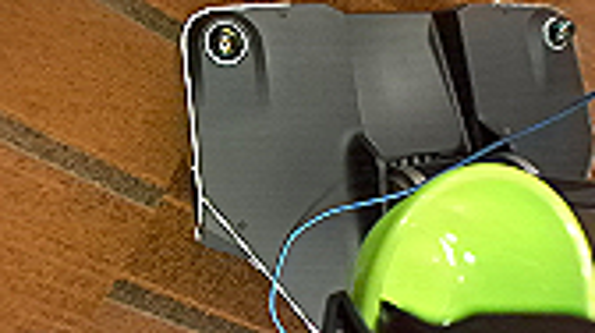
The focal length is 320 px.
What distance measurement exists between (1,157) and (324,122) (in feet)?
2.034

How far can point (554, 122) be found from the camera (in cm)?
51.8

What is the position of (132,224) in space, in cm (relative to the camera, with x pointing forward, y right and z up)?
(65.8, -33.7, -12.0)

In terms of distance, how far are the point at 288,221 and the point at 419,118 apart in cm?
25.8

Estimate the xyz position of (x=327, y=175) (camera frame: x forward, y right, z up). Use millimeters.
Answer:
(427, 40, -12)

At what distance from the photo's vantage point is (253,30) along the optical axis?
42.5cm

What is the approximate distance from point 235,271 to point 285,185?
0.372m

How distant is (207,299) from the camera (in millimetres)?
695

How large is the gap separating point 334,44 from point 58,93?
545 mm

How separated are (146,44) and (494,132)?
0.662 meters

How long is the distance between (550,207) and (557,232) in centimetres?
1.2

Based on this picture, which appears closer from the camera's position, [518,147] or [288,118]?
[288,118]

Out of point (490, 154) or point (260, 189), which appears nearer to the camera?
point (260, 189)

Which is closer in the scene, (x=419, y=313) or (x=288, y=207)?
(x=419, y=313)

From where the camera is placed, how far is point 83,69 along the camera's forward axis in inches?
24.88

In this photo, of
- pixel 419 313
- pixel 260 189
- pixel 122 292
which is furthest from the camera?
pixel 122 292

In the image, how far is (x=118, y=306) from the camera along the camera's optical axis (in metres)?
0.658

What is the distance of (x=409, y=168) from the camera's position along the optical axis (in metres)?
0.410

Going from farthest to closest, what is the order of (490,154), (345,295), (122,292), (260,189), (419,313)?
(122,292) > (490,154) > (260,189) > (419,313) > (345,295)

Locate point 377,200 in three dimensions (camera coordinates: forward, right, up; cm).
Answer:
(39.5, 9.8, -4.1)

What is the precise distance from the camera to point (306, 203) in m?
0.419

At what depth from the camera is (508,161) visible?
46.7 centimetres

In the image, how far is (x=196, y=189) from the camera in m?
0.387
